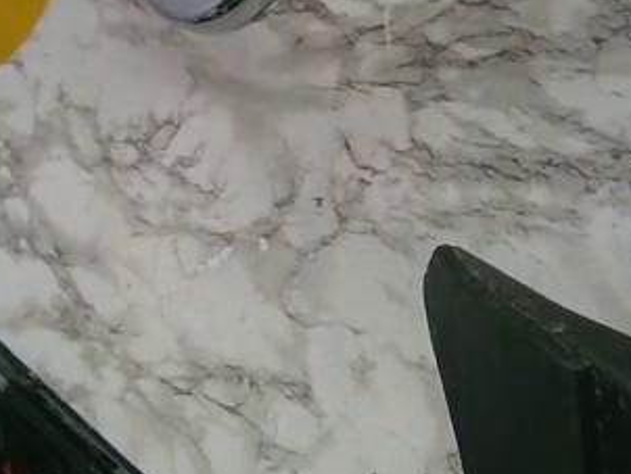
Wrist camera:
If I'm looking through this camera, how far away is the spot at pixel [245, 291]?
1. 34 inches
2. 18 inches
2
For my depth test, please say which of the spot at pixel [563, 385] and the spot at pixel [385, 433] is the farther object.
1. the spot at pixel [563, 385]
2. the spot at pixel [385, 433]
2
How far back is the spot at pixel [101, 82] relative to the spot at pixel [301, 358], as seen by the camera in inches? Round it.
5 inches.
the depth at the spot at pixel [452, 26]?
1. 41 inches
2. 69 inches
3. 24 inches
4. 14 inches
4
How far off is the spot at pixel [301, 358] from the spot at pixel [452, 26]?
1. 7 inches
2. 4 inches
1
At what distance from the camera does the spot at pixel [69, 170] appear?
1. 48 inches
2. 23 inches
2
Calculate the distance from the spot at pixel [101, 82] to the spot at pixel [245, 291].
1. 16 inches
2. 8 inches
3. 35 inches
2
